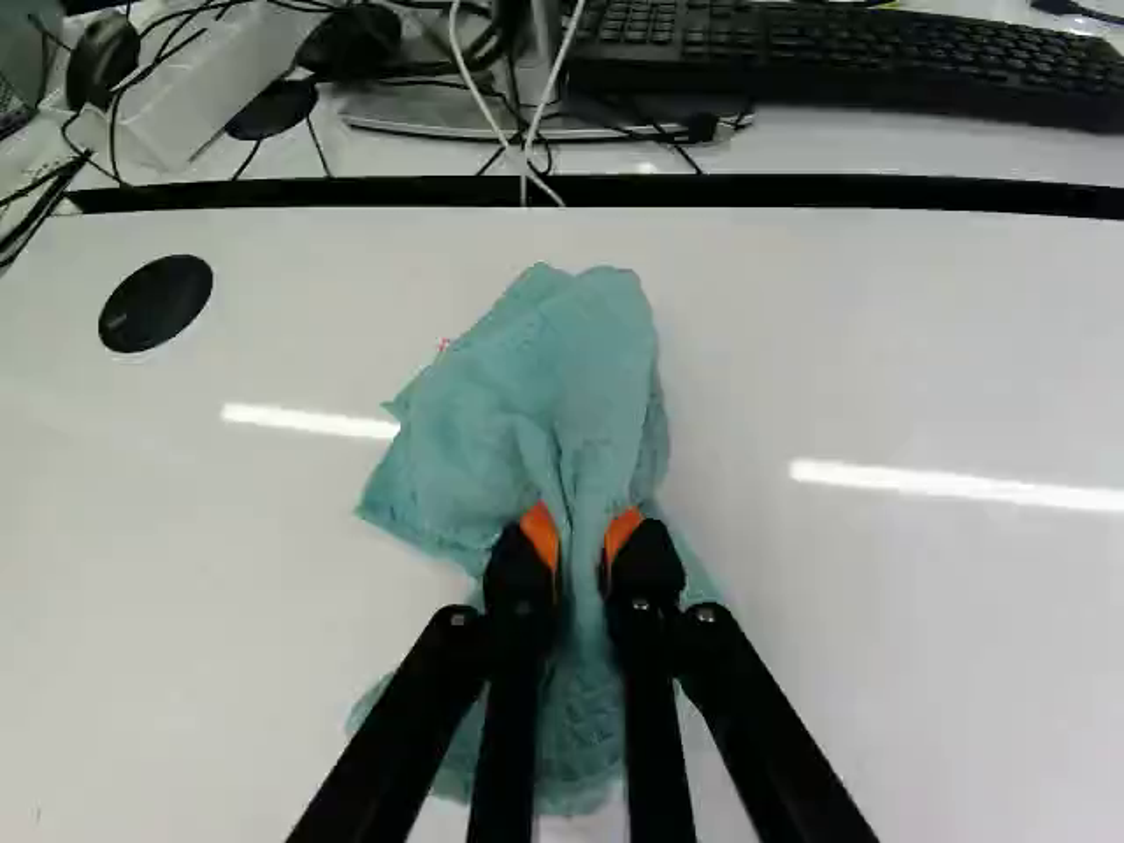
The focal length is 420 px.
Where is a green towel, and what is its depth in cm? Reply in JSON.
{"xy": [540, 408], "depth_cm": 16.0}
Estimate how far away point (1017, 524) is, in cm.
19.7
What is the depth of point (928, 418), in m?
0.221
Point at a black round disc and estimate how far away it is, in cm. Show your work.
Position in the image: (165, 294)
Edges: (110, 349), (199, 259)
Size in pixels = sqrt((199 - 110)**2 + (349 - 259)**2) = 127 px
Actual size ~ 8.9 cm
Depth = focal length * actual size / size in pixels = 420 * 8.9 / 127 = 29.4 cm
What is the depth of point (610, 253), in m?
0.285
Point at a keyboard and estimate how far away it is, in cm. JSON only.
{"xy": [794, 53], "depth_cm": 29.7}
